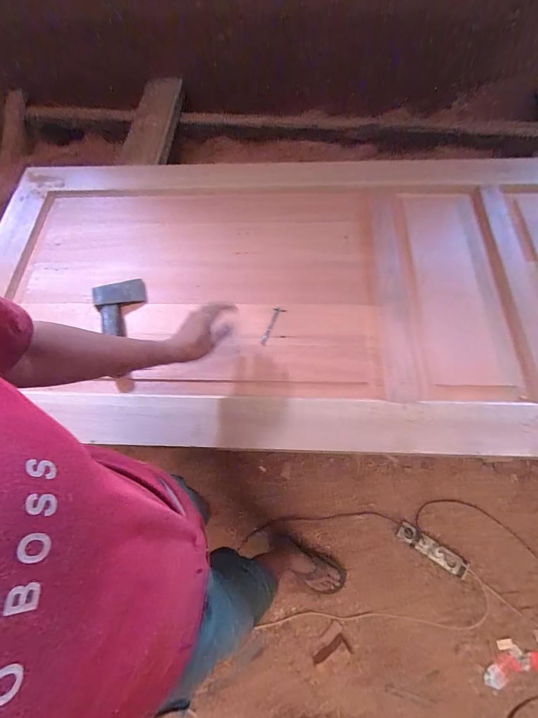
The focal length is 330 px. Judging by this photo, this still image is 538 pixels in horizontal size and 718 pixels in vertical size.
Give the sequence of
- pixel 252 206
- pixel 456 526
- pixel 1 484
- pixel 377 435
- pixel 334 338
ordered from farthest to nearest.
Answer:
pixel 456 526, pixel 252 206, pixel 334 338, pixel 377 435, pixel 1 484

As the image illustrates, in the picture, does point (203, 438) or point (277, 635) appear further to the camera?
point (277, 635)

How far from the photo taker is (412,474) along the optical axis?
1.444 meters

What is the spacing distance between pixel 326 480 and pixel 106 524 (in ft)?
4.225

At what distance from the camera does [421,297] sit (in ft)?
2.682

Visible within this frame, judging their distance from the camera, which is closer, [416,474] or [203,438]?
[203,438]

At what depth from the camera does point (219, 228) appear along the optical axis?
94.8 cm

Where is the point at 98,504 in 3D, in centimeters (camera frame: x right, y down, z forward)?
(-12.2, 10.4, 23.8)

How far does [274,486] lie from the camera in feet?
4.636

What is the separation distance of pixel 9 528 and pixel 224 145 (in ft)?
5.327

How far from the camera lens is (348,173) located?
3.238 feet

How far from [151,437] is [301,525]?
897mm

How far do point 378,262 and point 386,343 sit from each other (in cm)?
24.4

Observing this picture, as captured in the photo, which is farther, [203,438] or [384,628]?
[384,628]

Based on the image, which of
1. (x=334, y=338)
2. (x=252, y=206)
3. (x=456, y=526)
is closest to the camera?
(x=334, y=338)

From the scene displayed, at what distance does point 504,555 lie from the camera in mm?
1307

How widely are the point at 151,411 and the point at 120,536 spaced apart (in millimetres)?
464

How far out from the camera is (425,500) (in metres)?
1.404

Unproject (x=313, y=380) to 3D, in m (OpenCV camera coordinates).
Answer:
(0.098, 0.048, 0.730)

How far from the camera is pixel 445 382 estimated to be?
0.721m

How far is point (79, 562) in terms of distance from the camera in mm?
210

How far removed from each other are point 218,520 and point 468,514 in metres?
1.030

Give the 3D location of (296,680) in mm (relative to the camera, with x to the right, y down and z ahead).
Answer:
(94, 1113, 1158)
